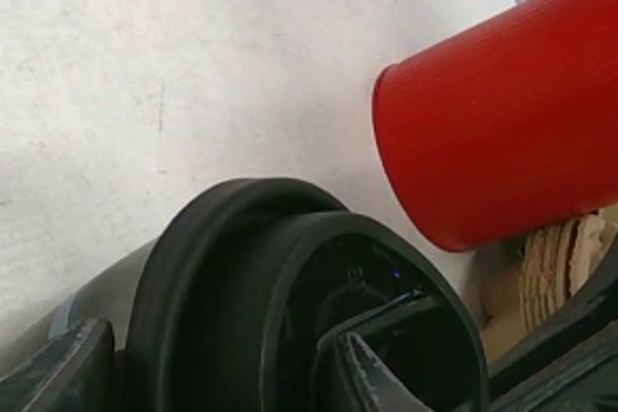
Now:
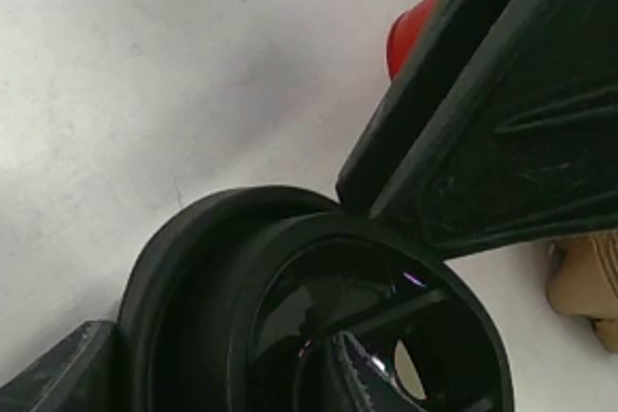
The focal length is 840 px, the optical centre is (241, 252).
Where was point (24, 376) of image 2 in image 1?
on the gripper
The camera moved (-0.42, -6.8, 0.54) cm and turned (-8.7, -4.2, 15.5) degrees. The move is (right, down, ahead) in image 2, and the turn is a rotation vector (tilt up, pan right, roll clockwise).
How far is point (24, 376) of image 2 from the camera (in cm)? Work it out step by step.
Same point in image 1: it moves with the camera, so can't triangulate
Depth by eye: about 11.5 cm
